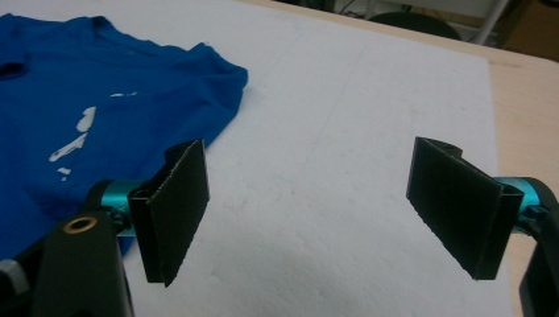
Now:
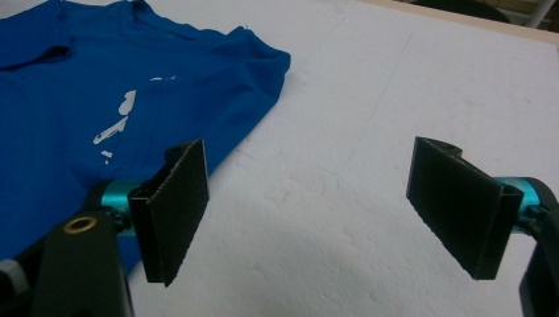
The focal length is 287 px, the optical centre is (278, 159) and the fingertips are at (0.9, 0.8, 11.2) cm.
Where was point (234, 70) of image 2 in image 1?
[194, 85]
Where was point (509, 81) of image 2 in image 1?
[448, 91]
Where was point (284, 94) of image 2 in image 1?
[243, 108]
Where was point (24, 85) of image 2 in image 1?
out of view
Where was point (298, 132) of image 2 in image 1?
[256, 143]
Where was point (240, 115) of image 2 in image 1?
[200, 129]
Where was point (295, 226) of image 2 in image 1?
[252, 232]
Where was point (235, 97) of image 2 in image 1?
[194, 111]
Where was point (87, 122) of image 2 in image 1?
[43, 139]
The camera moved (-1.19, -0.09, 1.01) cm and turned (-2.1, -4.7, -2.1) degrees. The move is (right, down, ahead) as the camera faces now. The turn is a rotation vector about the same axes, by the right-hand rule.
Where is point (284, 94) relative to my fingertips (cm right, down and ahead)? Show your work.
In image 1: (243, 108)
Lens distortion: small
Corrected for the turn = (243, 108) rotated by (2.1, 4.7, 2.1) degrees = (269, 97)
Disparity in x = 269 − 284 = -15 px
Pixels from centre = 269 − 278 = -9 px
Depth = (focal length × move right − pixels from centre × move ahead) ÷ disparity = (287 × (-1.19) − (-9) × 1.01) ÷ (-15) = (-341.53 − (-9.09)) ÷ (-15) = -332.44 ÷ (-15) = 22.2 cm
Right of the camera = (x − centre x) × depth ÷ focal length = (284 − 278) × 22.2 ÷ 287 = 0.5 cm
Down from the camera = (y − centre y) × depth ÷ focal length = (94 − 159) × 22.2 ÷ 287 = -5.0 cm
Offset = (right, down, depth) − fingertips = (0.5, -5.0, 22.2) − (0.9, 0.8, 11.2) = (-0.4, -5.8, 11.0) cm
Between the fingers? no
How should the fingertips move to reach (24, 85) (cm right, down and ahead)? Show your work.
In image 1: out of view, so can't triangulate
Depth by eye ≈ 22.6 cm
Right of the camera ≈ -20.2 cm
Down from the camera ≈ -5.9 cm
Offset = (right, down, depth) − fingertips = (-20.2, -5.9, 22.6) − (0.9, 0.8, 11.2) = (-21.1, -6.7, 11.4) cm
Between the fingers? no
